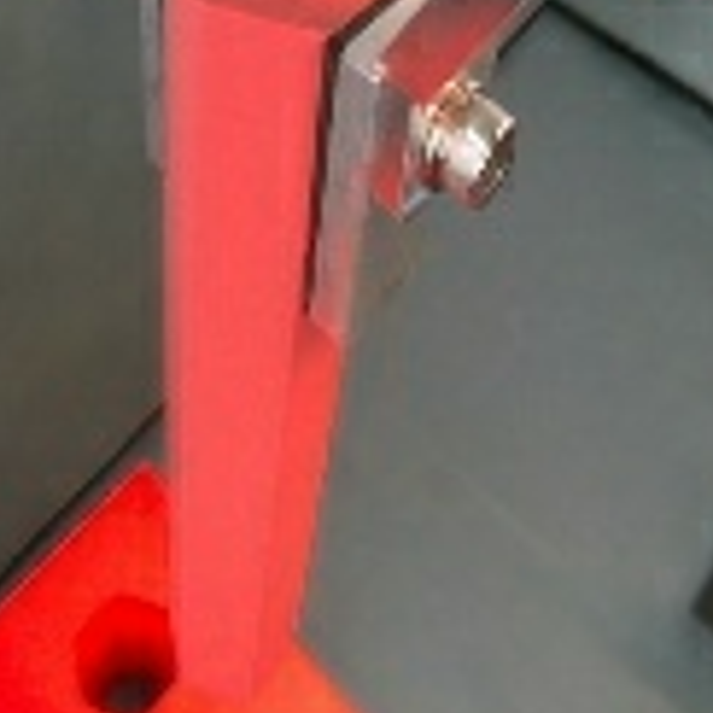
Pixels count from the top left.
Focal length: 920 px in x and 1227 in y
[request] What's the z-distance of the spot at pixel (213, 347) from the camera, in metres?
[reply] 0.160
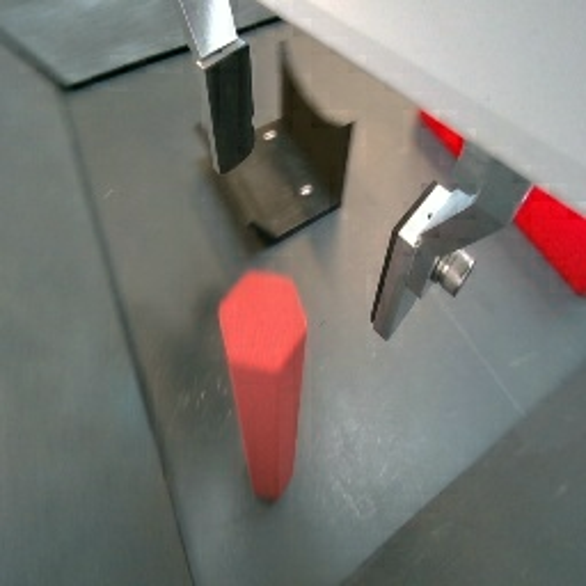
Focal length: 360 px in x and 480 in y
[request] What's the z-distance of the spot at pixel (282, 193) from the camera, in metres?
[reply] 0.362
